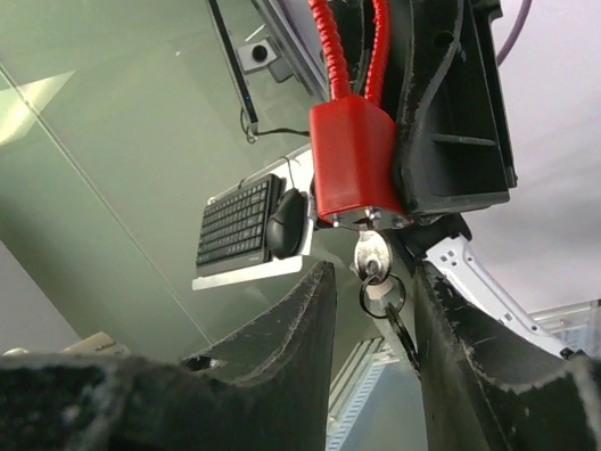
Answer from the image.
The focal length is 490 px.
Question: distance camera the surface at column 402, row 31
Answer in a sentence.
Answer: The camera sees the surface at column 402, row 31 at a depth of 19.9cm.

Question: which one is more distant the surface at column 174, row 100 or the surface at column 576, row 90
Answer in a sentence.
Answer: Between the surface at column 174, row 100 and the surface at column 576, row 90, the object deeper in the scene is the surface at column 174, row 100.

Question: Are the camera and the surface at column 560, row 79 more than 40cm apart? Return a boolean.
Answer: True

